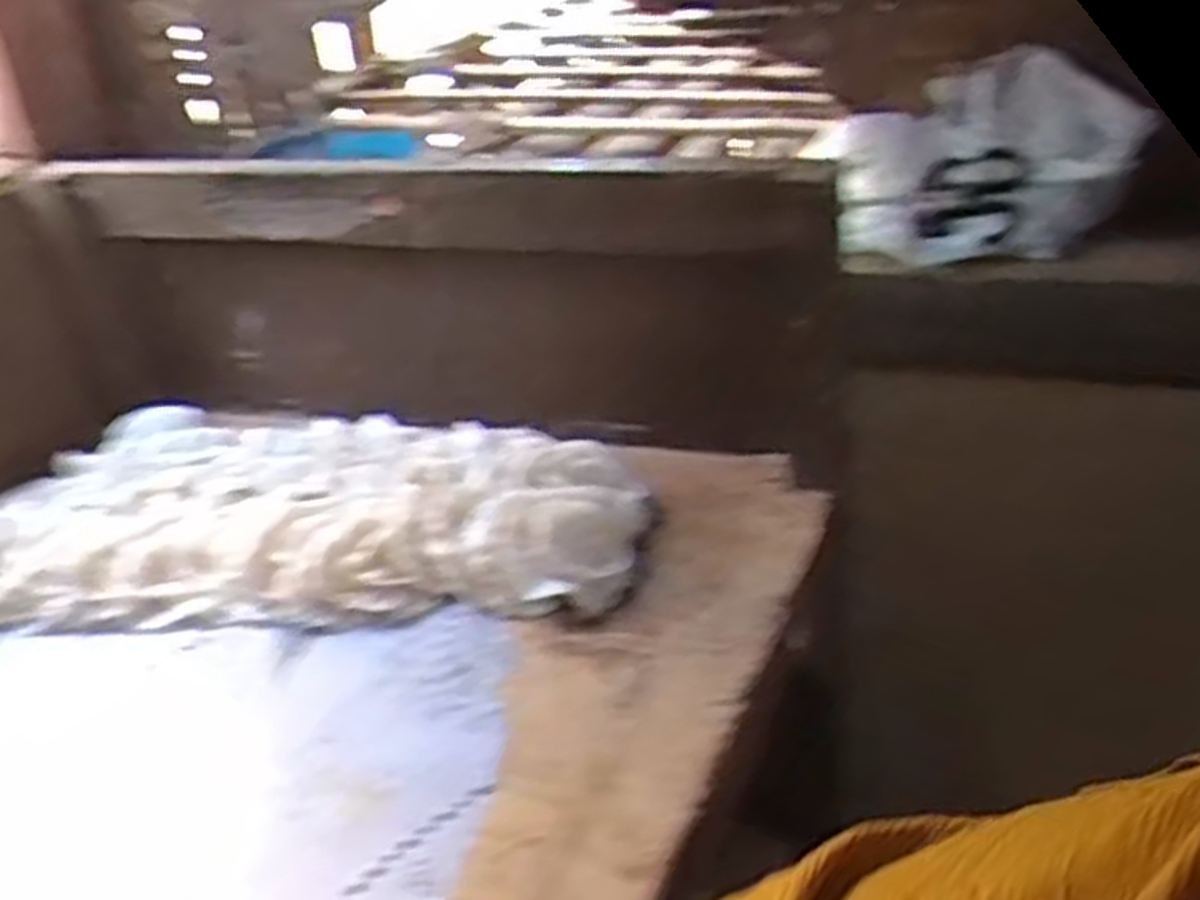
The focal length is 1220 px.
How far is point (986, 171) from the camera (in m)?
0.685
